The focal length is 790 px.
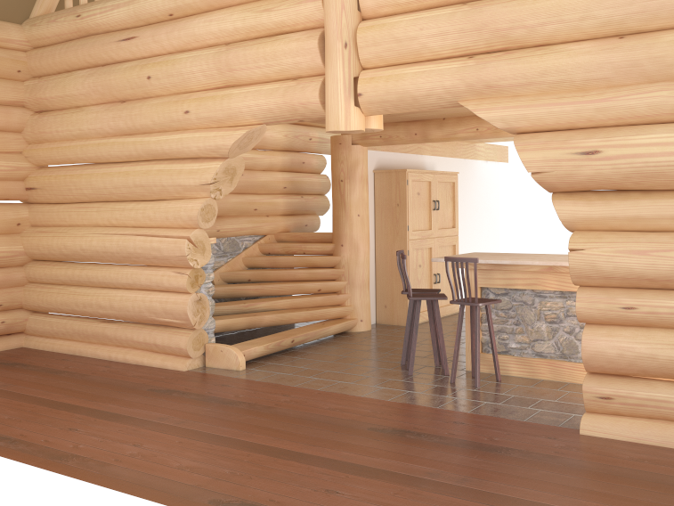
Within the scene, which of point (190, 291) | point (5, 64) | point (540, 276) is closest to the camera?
point (540, 276)

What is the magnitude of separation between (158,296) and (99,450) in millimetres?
3312

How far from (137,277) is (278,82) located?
3008 mm

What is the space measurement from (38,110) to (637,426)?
8.35 metres

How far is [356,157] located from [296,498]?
23.6 ft

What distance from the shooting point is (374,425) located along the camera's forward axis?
6.78 metres

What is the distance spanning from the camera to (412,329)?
353 inches

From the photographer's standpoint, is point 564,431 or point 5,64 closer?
point 564,431

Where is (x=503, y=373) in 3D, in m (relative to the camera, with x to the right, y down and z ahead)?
(1.81, 1.31, 8.71)

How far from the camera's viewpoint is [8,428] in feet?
22.1

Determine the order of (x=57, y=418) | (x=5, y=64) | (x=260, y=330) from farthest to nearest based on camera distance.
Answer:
(x=260, y=330) > (x=5, y=64) > (x=57, y=418)

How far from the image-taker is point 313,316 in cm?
1107

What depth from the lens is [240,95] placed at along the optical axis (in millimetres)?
8395

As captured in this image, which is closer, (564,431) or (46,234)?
(564,431)

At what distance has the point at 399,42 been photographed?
7305mm

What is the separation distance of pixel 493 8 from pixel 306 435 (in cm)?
394

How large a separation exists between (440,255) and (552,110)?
664 centimetres

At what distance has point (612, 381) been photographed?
6459mm

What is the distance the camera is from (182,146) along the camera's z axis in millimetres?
8933

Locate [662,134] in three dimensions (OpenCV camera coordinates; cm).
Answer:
(248, -91, 608)

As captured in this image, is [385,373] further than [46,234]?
No

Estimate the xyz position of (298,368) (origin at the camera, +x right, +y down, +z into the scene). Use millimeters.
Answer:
(-443, 1326, 9144)

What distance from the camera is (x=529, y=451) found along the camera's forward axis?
605 centimetres
